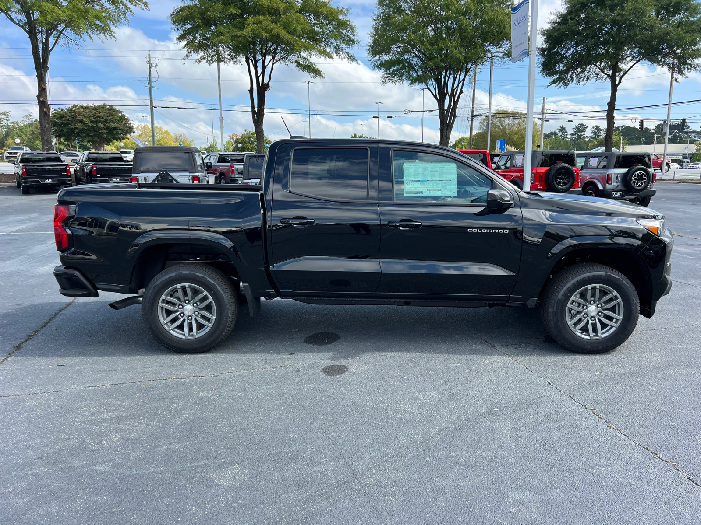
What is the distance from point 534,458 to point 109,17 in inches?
1305

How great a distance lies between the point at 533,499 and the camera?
2520mm

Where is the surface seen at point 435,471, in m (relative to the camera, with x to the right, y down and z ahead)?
(0.48, 1.18, 2.75)

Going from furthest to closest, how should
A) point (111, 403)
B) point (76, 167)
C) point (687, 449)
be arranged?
point (76, 167) > point (111, 403) > point (687, 449)

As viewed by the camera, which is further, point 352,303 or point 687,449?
point 352,303

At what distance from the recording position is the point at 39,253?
8.99 meters

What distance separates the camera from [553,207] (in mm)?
4371

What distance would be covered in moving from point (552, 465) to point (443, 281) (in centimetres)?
189

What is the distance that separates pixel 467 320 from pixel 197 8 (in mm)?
26169

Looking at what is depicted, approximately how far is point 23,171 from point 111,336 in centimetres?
2018

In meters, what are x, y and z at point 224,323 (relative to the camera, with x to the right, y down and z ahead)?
(-1.15, 0.55, 4.45)

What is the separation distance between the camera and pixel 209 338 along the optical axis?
4.45m

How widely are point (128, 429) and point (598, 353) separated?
395 cm

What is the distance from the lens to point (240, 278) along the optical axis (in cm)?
450

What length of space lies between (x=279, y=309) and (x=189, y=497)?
11.3ft

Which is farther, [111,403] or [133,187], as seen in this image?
[133,187]

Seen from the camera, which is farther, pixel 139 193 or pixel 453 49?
pixel 453 49

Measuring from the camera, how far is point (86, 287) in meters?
4.50

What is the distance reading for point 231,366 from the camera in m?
4.24

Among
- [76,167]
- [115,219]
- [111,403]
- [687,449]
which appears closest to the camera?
[687,449]

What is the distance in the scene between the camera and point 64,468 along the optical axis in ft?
9.13

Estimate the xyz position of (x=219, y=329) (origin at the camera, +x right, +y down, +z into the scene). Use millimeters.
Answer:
(-1198, 614, 4449)

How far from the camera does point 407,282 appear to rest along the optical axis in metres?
4.40
